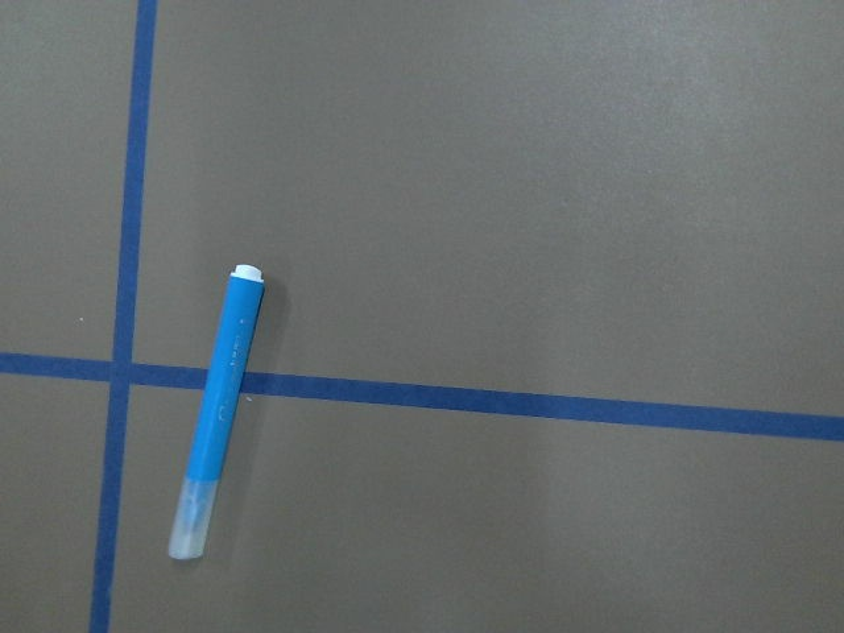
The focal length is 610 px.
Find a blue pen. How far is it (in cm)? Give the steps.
Pixel: (244, 290)
Endpoints: (184, 557), (250, 267)
Apparent size = √((250 − 184)² + (557 − 267)²) = 297 px
Real size ≈ 13.3 cm
Distance from the camera = focal length × real size ÷ apparent size = 610 × 13.3 ÷ 297 = 27.3 cm
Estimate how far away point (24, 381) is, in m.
0.296
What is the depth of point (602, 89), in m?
0.268
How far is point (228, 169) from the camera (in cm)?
28.8
